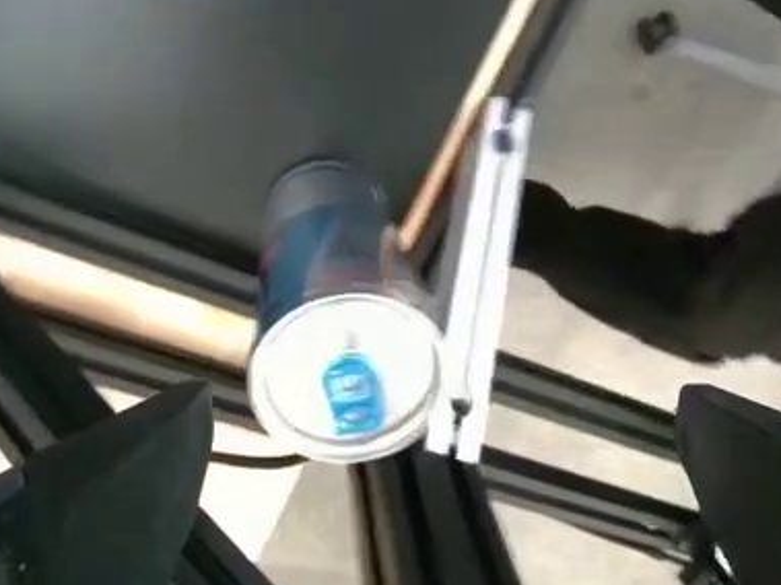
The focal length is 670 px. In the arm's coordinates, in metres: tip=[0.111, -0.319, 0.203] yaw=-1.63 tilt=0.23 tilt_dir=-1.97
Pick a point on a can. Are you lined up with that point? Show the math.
Can: at (347, 345)
Spot straight below the gripper: (327, 188)
Gap right in the image ≈ -0.006 m (measured parallel to the ground, though from here the point appears right of the landing spot)
Gap up in the image ≈ -0.021 m
Image right, in the arm's axes = (cos(yaw), sin(yaw)) = (cos(-1.63), sin(-1.63)) = (-0.059, -0.998)
Image up, in the arm's axes = (-sin(yaw), cos(yaw)) = (0.998, -0.059)
Move = gap right × image right + gap up × image up = -0.006 × (-0.059, -0.998) + (-0.021) × (0.998, -0.059) = (-0.021, 0.007) m
New position = tip + move = (0.111, -0.319) + (-0.021, 0.007) = (0.090, -0.312) m
Distance to move = √((-0.021)² + 0.007²) = 0.022 m
Lined up (within 0.02 m)? 0.022 ≥ 0.02, so no
